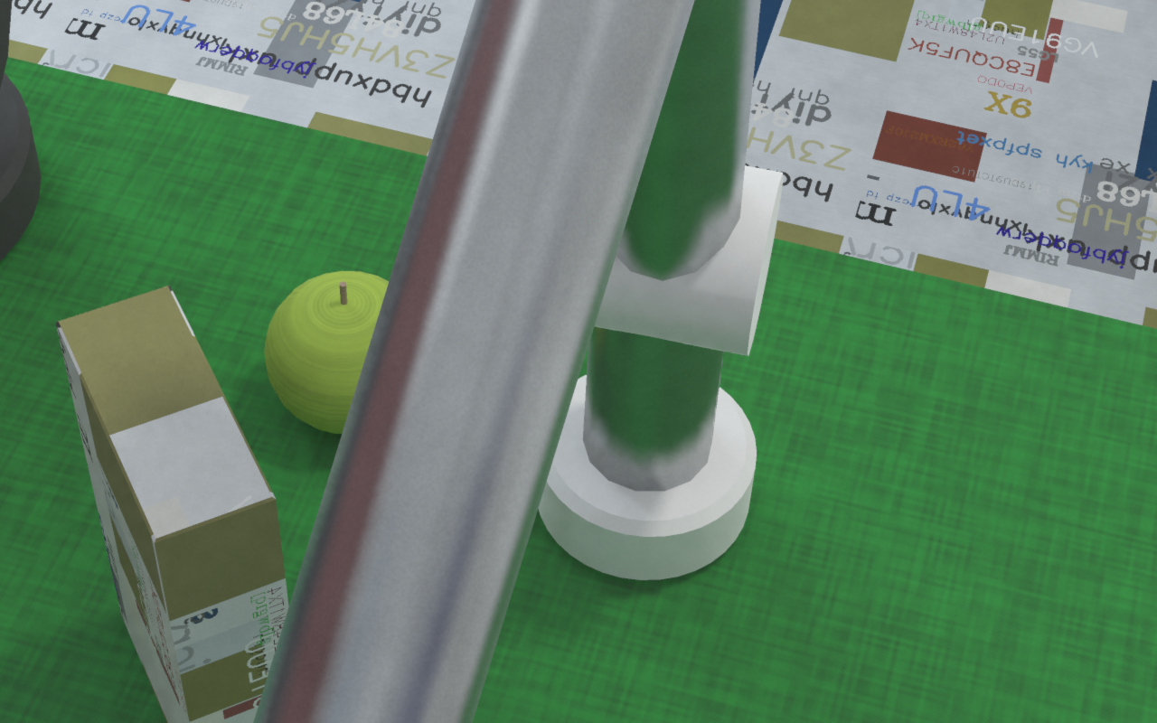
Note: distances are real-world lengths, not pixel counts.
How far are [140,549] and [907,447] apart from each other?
321 millimetres

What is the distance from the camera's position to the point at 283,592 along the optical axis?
659mm

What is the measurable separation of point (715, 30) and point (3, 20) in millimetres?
394

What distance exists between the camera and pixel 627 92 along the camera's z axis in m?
0.47

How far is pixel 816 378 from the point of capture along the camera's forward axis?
2.843 feet

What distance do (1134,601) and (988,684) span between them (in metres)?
0.07

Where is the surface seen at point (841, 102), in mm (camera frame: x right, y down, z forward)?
(223, -219, 1877)

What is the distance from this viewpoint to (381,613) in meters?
0.47

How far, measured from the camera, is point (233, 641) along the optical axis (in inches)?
26.20

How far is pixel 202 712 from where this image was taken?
0.69 metres

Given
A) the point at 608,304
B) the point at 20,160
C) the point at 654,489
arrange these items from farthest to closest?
1. the point at 20,160
2. the point at 654,489
3. the point at 608,304

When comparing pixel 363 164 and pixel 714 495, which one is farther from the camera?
pixel 363 164

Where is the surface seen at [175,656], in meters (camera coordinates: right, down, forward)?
(-0.120, 0.088, 0.659)

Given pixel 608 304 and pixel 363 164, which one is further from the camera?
pixel 363 164

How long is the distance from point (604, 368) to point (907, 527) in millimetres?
148

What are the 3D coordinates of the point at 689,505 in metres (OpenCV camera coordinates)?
(0.039, 0.051, 0.782)

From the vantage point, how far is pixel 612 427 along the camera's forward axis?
2.508 ft

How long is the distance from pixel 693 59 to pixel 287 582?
0.976ft

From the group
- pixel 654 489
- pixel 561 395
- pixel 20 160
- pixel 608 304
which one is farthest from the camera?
pixel 20 160

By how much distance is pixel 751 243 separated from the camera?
0.69 m

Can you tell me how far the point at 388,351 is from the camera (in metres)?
0.47

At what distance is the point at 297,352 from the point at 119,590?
0.11m

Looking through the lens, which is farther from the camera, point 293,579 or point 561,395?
point 293,579
